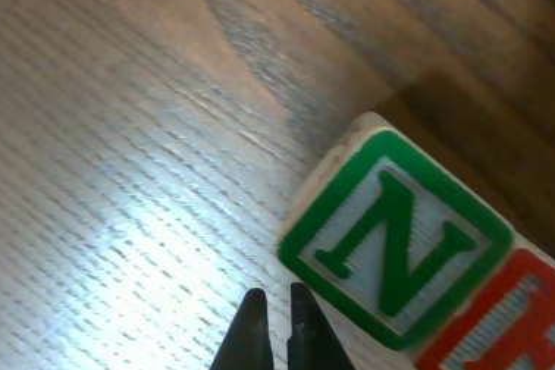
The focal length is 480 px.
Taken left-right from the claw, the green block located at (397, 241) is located two centimetres right.
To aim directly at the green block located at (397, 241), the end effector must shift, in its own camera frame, up.
